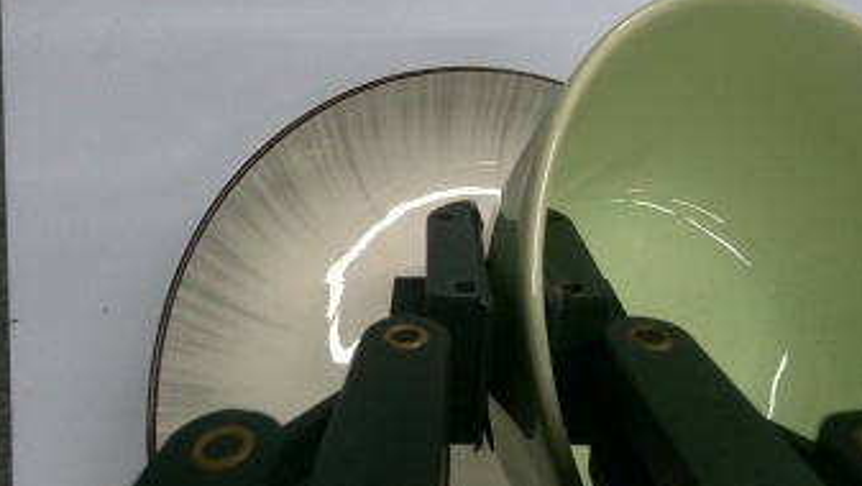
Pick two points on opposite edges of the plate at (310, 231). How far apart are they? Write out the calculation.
Actual size ≈ 12.7 cm
Edges: (149, 430), (481, 69)
Apparent size = √((481 − 149)² + (430 − 69)²) = 490 px
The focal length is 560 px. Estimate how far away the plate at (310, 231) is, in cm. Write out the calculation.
Depth = focal length × actual size ÷ apparent size = 560 × 12.7 ÷ 490 = 14.5 cm
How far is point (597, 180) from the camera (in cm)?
15.2
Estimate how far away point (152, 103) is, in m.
0.168
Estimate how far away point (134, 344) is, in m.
0.142
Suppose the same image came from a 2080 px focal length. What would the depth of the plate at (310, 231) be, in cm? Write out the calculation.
Depth = focal length × actual size ÷ apparent size = 2080 × 12.7 ÷ 490 = 53.9 cm
